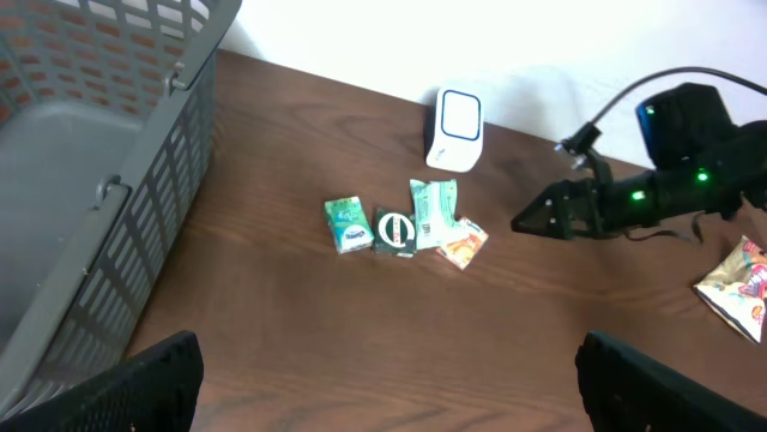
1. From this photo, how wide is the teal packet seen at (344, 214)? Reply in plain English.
Edge to edge, the teal packet seen at (344, 214) spans 2.0 inches.
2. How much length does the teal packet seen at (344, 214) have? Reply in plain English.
In real life, the teal packet seen at (344, 214) is about 3.0 inches long.
